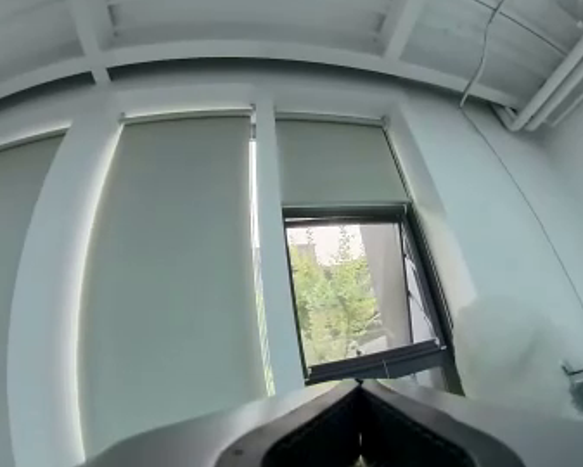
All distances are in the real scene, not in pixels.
[INFO] spatial distance pixel x=360, y=120 to pixel x=362, y=362: 4 feet.
[INFO] camera-to-pixel x=272, y=26 distance: 4 feet.
[INFO] pixel x=523, y=61 distance from viewpoint: 4 feet.
[INFO] camera range to pixel x=243, y=156: 4 feet.
[INFO] measured depth of pixel x=422, y=19: 4 feet.
[INFO] pixel x=436, y=281 camera depth: 4 feet.
[INFO] distance camera to pixel x=362, y=362: 3 feet.
[INFO] depth at pixel x=360, y=120: 5 feet.
